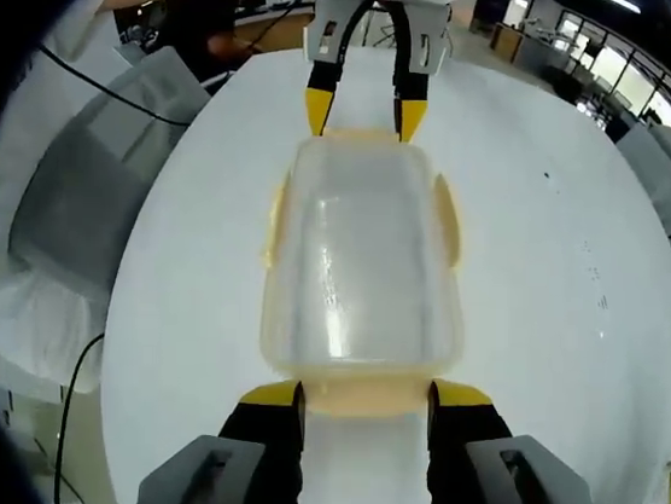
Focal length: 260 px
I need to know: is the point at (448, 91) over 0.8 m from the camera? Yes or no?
No.
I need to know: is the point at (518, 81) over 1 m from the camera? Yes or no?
No.
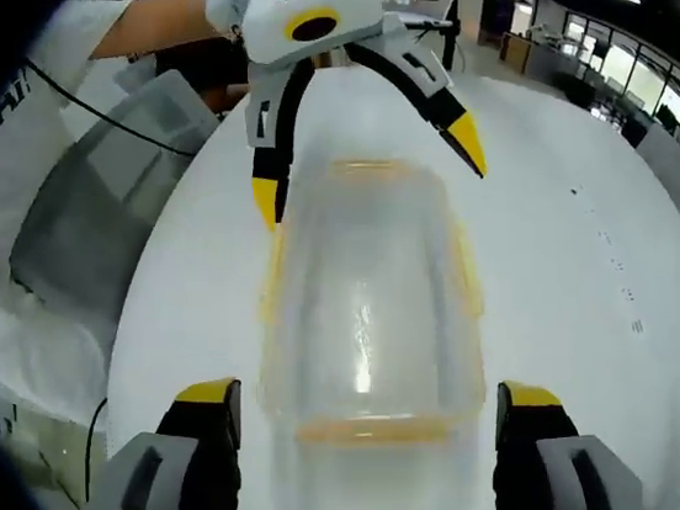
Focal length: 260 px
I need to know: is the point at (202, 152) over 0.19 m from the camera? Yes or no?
Yes.
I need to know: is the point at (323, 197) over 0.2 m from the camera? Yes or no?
Yes.
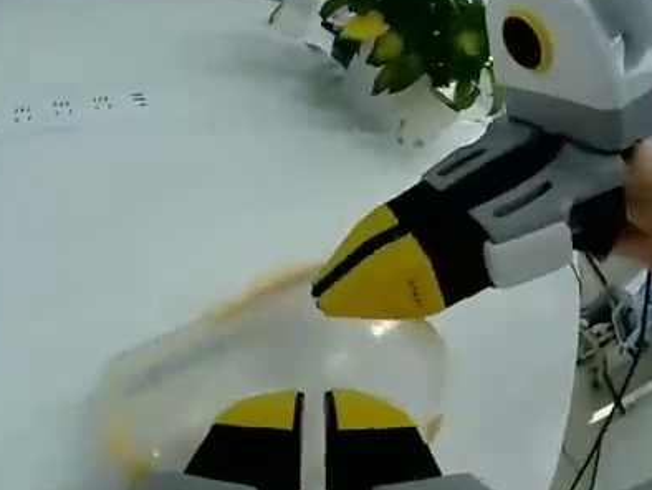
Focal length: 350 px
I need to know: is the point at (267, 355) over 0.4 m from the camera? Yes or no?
No.
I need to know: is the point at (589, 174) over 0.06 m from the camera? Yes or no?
Yes.
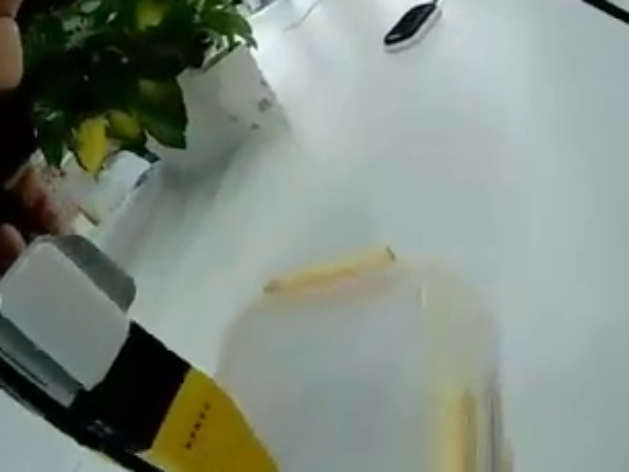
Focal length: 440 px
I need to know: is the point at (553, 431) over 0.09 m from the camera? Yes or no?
Yes.
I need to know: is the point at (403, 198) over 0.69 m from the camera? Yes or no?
No.
